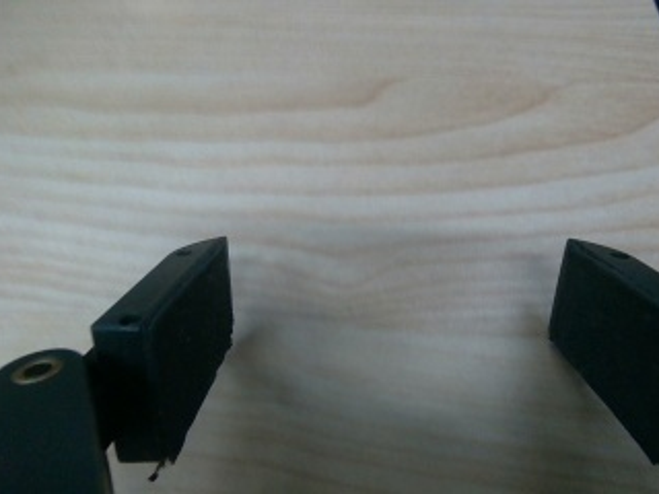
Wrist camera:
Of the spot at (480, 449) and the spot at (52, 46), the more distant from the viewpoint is the spot at (52, 46).
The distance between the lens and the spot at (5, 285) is 0.120 metres.
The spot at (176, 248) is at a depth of 0.121 metres.
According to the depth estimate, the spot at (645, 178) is 0.121 metres from the camera.
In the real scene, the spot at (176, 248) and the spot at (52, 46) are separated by 0.107 metres, point to point.
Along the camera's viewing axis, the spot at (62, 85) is 0.157 metres out.
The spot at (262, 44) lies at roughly 0.160 metres from the camera.
